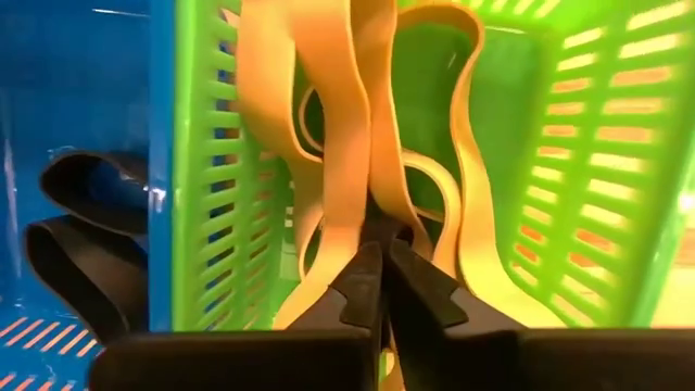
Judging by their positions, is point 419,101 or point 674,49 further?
point 419,101

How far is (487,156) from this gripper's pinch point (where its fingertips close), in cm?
5.2

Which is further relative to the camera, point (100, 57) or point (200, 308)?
point (100, 57)

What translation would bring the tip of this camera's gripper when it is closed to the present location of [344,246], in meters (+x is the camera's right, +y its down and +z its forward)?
(-0.013, -0.004, -0.001)

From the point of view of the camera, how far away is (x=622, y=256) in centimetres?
8.4

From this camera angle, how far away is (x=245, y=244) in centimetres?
11.4

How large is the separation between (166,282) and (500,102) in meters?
0.115

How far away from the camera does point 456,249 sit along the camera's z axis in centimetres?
11.0

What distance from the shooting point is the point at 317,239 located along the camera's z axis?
12.1 centimetres

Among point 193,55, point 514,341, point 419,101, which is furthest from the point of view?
point 419,101

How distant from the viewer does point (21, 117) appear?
0.435 ft

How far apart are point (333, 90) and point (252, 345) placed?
0.242 feet

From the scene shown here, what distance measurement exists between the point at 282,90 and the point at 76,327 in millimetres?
135

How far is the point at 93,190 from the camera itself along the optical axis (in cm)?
13.5

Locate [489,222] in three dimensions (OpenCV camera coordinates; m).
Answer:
(0.043, 0.008, 0.111)

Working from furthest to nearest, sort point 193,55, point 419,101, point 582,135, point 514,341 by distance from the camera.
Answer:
point 419,101, point 582,135, point 193,55, point 514,341

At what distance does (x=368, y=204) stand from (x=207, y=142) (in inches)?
2.00

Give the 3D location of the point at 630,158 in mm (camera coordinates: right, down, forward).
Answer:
(67, -10, 85)

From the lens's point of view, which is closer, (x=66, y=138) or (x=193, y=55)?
(x=193, y=55)

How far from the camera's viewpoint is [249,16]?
84mm

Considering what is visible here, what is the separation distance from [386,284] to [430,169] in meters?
0.040

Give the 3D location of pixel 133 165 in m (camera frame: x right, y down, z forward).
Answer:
(-0.078, -0.011, 0.124)

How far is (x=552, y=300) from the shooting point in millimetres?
104

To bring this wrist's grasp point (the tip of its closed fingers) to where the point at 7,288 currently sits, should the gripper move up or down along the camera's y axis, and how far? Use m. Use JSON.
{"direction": "down", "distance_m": 0.019}

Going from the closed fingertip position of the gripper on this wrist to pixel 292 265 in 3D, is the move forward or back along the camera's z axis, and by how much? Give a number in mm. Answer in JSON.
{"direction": "forward", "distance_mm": 29}

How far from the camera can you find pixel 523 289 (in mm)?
118

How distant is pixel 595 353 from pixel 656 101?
73 millimetres
